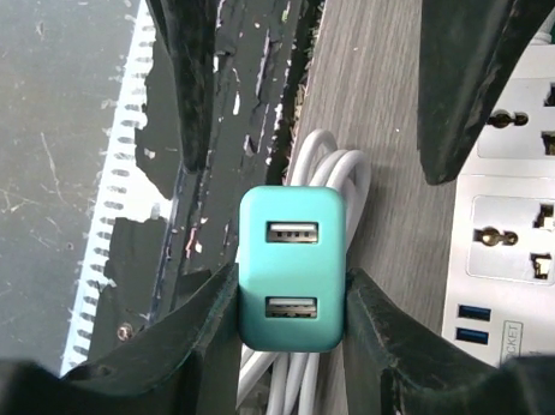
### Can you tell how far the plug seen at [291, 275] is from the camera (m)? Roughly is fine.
0.12 meters.

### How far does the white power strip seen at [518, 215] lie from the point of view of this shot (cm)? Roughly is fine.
21 centimeters.

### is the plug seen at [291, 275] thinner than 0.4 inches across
No.

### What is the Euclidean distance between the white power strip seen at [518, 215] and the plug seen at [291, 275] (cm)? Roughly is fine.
12 centimeters.

